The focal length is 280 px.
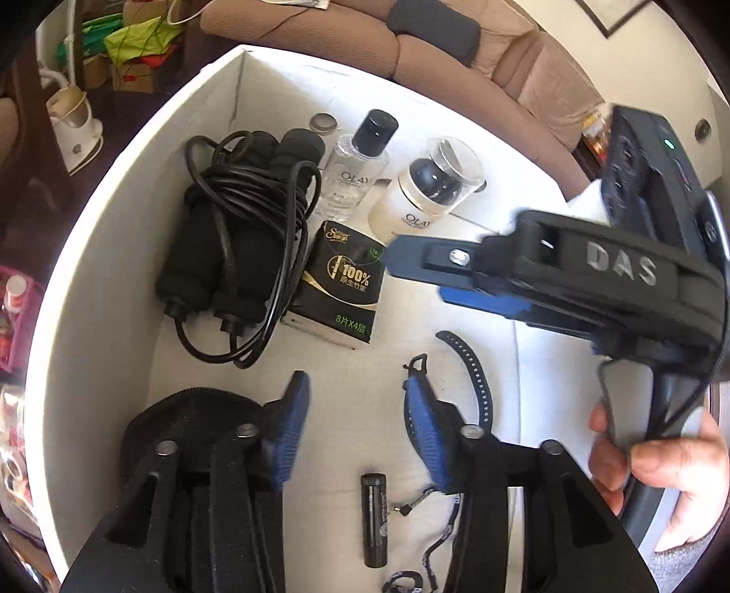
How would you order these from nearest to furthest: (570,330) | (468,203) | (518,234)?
(518,234), (570,330), (468,203)

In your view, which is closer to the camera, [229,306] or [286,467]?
[286,467]

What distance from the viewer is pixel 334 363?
17.7cm

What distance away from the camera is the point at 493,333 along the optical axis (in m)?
0.241

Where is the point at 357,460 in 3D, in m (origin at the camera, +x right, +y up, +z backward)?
(-0.001, -0.100, -0.159)

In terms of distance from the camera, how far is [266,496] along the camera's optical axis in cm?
5.7

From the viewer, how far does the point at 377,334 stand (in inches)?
7.75

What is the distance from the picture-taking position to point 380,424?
0.174 meters

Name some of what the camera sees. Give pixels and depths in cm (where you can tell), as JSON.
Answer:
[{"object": "cream jar", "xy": [424, 201], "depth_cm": 17.6}, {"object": "thin lanyard", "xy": [411, 502], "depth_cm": 16.0}, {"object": "small black tube", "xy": [374, 520], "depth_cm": 13.3}, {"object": "clear bottle", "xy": [358, 164]}, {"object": "black strap", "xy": [475, 379], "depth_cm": 20.6}]

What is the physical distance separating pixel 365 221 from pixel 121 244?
0.181m

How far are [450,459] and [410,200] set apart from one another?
15.8 centimetres

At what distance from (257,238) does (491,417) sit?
0.691 feet

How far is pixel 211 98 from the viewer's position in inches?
4.99

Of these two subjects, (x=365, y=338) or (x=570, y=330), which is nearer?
(x=570, y=330)

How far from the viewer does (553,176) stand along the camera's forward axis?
88.9 cm

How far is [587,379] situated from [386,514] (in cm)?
17.7

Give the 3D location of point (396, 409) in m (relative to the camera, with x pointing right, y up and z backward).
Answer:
(0.026, -0.073, -0.182)

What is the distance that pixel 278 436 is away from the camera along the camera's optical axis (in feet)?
0.244
